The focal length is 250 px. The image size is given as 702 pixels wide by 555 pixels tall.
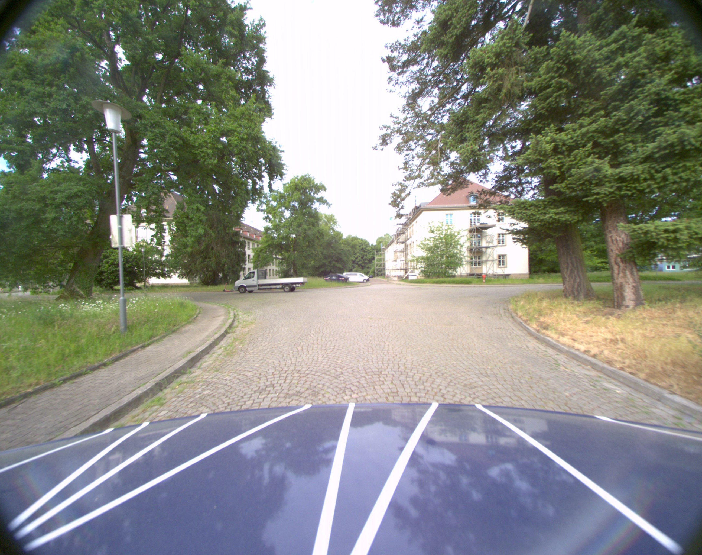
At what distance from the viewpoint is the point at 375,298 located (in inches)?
656

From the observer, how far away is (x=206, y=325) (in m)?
8.77

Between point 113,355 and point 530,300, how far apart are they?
14.1 meters

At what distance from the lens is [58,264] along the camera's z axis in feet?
54.0

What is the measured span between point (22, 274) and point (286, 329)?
63.4ft

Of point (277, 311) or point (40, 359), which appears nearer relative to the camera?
point (40, 359)

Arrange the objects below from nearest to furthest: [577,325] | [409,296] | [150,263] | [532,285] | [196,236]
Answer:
[577,325]
[196,236]
[409,296]
[532,285]
[150,263]

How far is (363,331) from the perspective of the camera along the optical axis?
286 inches

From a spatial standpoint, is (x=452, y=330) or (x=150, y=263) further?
(x=150, y=263)

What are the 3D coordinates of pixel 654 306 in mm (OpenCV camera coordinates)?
(8731, 769, 7128)

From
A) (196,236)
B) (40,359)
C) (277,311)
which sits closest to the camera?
(40,359)

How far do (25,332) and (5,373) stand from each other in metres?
1.71

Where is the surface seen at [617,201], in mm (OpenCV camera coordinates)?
(5949, -1761, 5543)

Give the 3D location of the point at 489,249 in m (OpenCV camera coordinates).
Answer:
(22.22, -5.02, 40.04)

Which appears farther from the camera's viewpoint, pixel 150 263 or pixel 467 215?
pixel 467 215

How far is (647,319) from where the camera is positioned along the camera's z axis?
5855 millimetres

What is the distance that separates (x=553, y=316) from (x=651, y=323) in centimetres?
180

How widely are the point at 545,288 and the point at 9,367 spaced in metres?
29.3

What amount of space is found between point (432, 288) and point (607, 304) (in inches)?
660

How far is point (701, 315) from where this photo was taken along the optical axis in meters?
5.79

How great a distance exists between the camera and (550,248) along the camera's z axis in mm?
10158

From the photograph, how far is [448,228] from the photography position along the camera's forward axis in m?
40.3

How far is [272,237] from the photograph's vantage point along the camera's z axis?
51023 millimetres
